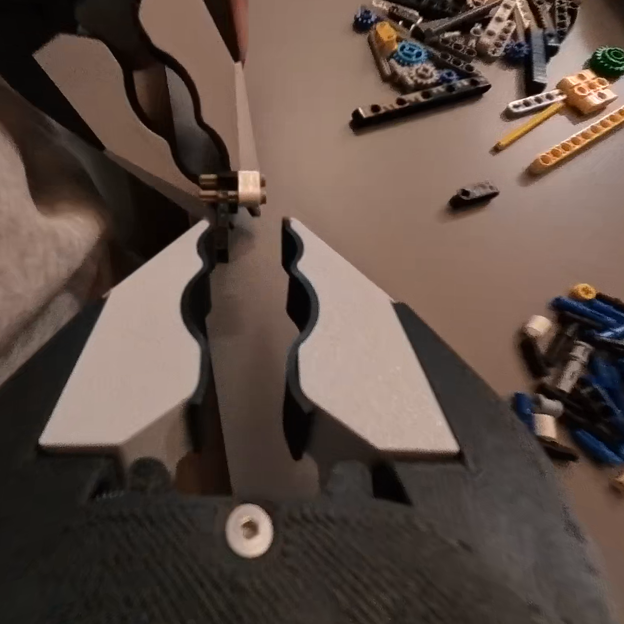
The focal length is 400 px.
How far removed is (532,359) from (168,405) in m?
0.169

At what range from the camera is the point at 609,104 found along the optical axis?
252mm

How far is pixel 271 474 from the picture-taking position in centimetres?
16.0

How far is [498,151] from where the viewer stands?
228 mm

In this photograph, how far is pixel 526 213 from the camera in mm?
218

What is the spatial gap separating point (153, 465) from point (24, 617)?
0.021 metres

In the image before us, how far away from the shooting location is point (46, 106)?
0.126 m

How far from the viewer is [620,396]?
190mm

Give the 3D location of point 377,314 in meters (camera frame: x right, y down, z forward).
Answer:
(0.013, -0.001, 0.094)

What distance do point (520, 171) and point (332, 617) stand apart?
235 millimetres

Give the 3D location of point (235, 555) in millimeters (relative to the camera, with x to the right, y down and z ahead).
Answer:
(-10, 29, 52)

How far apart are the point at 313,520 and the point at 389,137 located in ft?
0.687

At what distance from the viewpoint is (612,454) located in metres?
0.182

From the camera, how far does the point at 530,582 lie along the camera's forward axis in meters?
0.059

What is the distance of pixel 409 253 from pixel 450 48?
0.463 feet

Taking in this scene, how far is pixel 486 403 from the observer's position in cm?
7.9

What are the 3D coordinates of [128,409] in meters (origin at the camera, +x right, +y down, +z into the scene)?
(-0.032, 0.016, 0.067)
